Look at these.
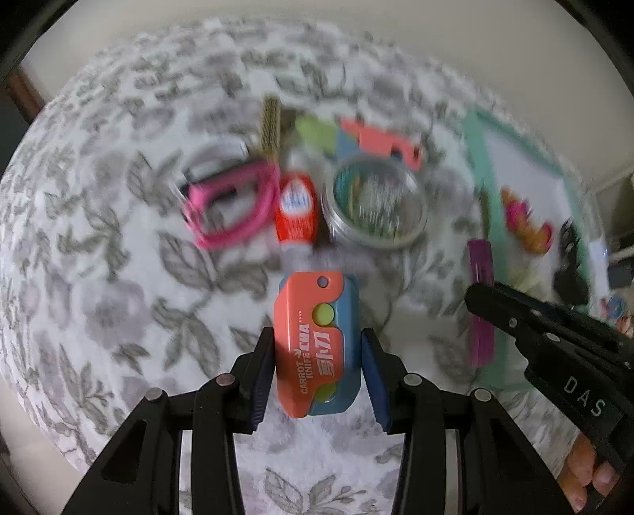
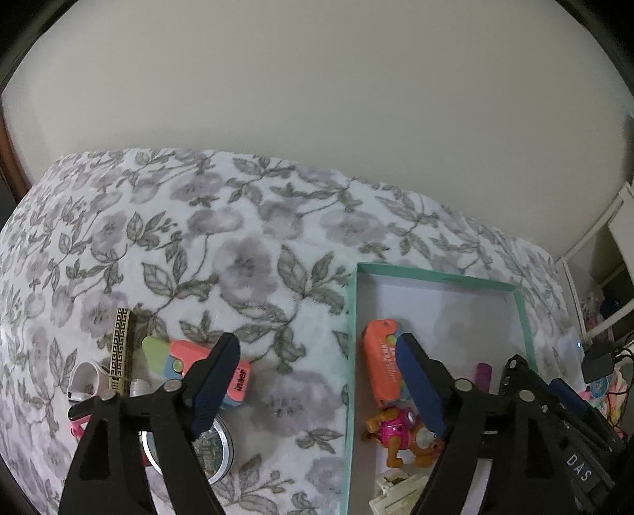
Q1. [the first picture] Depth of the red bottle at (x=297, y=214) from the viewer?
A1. Around 14.7 cm.

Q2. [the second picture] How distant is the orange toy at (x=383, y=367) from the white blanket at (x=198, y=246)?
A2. My estimate is 21.1 cm.

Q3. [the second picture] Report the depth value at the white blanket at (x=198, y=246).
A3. Its depth is about 23.6 cm.

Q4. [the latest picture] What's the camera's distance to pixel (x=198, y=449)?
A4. It's 12.4 cm away.

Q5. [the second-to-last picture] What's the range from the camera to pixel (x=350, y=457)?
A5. It's about 13.8 cm away.

